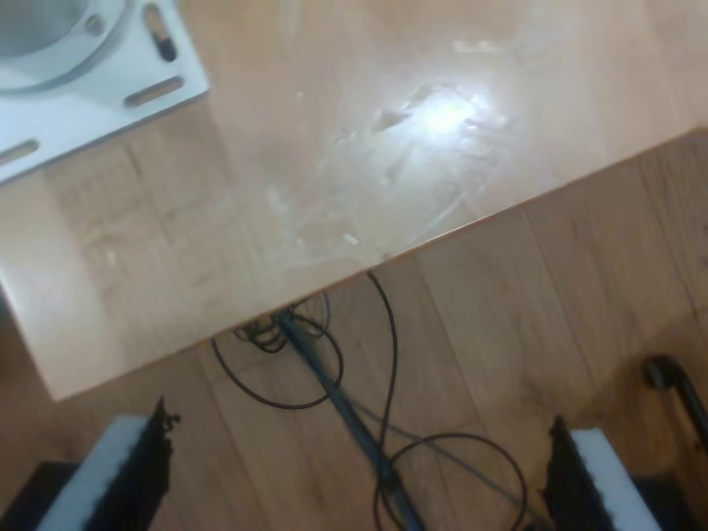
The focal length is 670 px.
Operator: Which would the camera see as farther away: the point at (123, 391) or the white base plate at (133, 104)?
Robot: The point at (123, 391), by depth.
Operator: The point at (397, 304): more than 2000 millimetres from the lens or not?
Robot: no
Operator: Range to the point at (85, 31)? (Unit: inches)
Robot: I'd estimate 12.3 inches.
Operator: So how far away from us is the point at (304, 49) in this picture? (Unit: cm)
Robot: It's 33.8 centimetres away.
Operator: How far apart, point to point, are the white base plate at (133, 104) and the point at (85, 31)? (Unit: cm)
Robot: It's about 3.8 centimetres.
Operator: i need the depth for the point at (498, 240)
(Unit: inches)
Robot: Maybe 42.7 inches.
